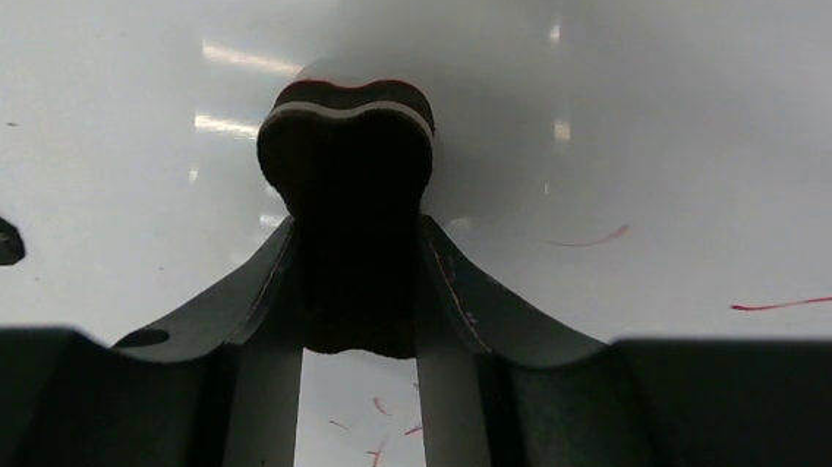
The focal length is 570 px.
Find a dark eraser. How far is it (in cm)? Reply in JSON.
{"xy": [346, 150], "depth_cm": 12.8}
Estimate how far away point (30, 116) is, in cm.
16.0
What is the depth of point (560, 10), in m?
0.127
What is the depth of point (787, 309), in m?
0.154
